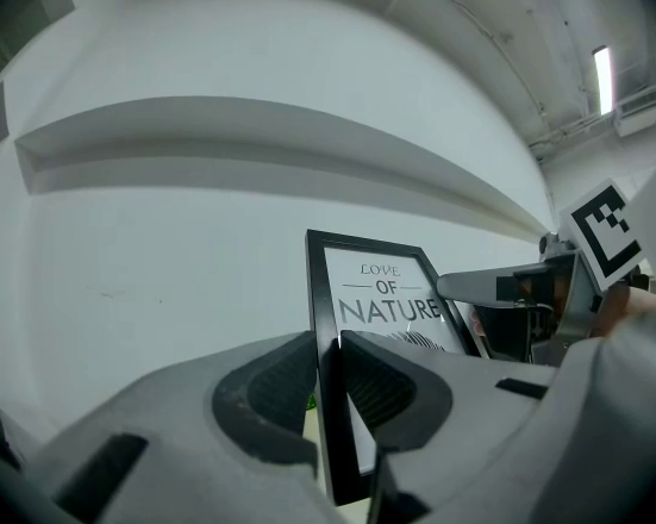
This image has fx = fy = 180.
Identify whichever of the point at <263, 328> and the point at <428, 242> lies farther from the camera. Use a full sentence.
Of the point at <263, 328> and the point at <428, 242>, the camera is farther from the point at <428, 242>.
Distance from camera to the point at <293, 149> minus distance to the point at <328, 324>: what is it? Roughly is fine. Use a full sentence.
Measured from the camera, the point at <293, 149> sits behind the point at <328, 324> by 32 cm.
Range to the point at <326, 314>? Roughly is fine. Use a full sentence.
The camera is separated from the point at <326, 314> by 13 cm.
